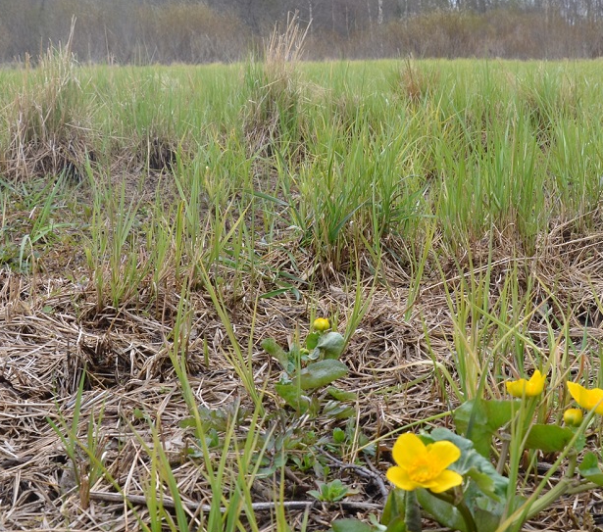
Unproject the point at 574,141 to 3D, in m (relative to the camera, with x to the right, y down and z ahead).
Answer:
(0.91, -0.42, 2.19)

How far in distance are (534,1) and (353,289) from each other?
24648mm

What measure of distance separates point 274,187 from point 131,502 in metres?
1.55

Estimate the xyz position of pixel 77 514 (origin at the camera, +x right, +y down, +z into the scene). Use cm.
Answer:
(-33, 37, 90)

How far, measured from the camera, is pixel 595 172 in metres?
2.00

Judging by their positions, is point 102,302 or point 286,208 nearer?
point 102,302

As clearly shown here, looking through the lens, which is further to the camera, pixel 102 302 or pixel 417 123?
pixel 417 123

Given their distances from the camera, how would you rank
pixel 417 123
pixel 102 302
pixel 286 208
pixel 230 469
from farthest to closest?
pixel 417 123
pixel 286 208
pixel 102 302
pixel 230 469

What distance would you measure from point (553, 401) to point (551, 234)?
2.80ft

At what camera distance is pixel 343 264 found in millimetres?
1759

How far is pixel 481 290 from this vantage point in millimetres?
1345

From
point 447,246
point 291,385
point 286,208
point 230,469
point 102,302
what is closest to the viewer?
point 230,469

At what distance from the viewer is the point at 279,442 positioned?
3.38 feet

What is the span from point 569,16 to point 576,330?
23.2 m

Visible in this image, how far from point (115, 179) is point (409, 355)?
159 centimetres

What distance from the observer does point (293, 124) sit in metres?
2.79

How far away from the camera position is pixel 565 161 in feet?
6.81

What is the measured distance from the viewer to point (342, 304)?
5.18 feet

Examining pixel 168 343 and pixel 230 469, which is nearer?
pixel 230 469

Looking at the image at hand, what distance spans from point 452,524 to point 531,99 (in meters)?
2.96

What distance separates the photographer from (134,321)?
1.42 meters

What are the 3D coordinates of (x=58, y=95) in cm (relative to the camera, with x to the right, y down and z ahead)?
(-108, -76, 266)

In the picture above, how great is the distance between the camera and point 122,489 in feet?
3.05
